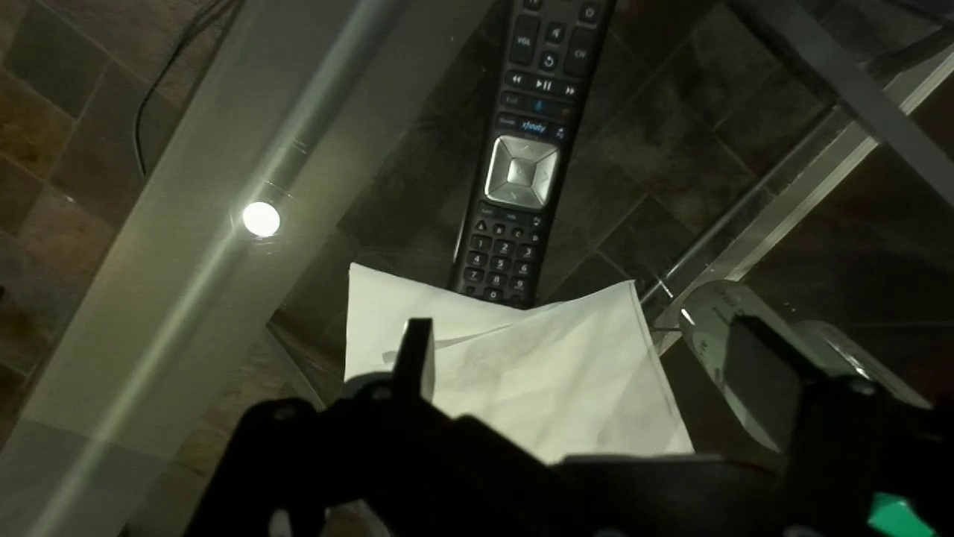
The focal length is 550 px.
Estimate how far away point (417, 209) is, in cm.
31.2
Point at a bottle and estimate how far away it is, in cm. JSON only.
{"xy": [708, 321], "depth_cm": 31.3}
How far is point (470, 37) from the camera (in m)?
0.275
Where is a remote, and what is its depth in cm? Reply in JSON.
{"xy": [531, 130], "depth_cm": 26.9}
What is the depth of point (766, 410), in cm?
13.9
